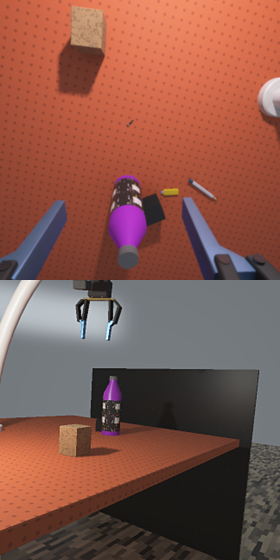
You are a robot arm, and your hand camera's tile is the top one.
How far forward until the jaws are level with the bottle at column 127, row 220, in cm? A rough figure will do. The bottle at column 127, row 220: 15 centimetres.
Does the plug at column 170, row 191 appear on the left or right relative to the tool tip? From what I can see, right.
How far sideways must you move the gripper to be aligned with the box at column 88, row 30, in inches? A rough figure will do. My estimate is 3 inches left.
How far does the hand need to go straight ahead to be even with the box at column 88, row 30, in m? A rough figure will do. Still 0.25 metres.
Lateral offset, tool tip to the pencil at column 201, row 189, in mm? Best guess: 176 millimetres right.
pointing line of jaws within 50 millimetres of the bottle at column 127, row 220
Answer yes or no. no
